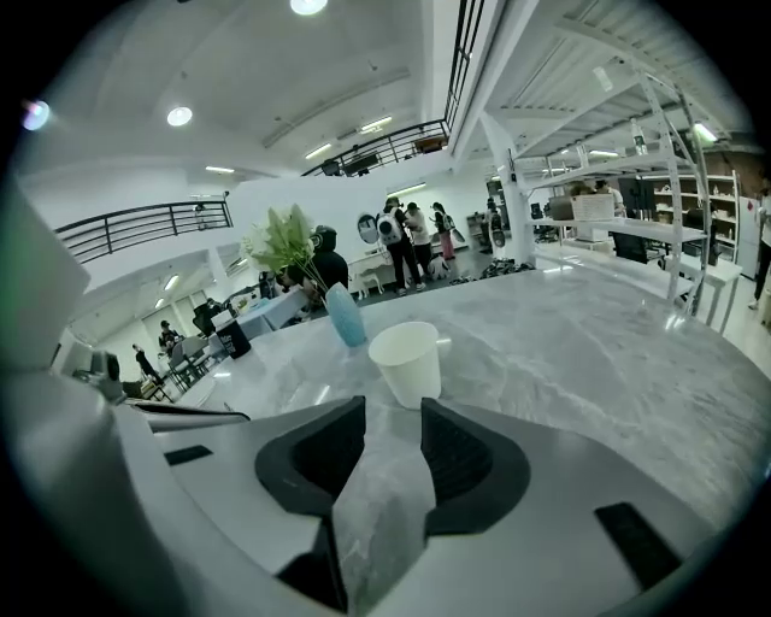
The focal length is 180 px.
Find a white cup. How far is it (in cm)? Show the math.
Pixel: (405, 354)
Endpoints: (385, 380), (436, 347)
Size in the image = sqrt((436 - 385)^2 + (380 - 347)^2) = 61 px
True size: about 5.6 cm
Distance from the camera = focal length * true size / size in the image = 180 * 5.6 / 61 = 16.5 cm
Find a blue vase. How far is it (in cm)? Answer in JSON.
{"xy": [341, 307], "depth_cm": 32.5}
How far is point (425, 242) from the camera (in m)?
3.081
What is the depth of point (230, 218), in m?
3.184
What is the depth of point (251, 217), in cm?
314.4
